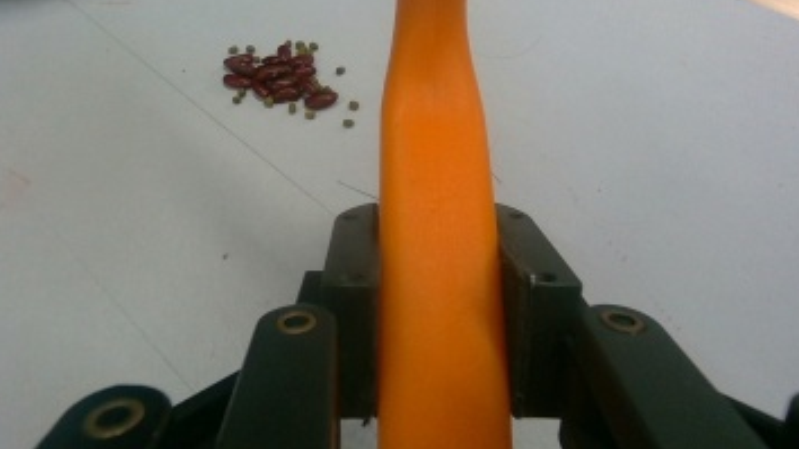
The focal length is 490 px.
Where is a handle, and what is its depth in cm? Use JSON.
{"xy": [434, 172], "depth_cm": 9.6}
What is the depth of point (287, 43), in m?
0.28
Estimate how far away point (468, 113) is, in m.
0.11
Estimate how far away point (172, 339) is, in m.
0.20
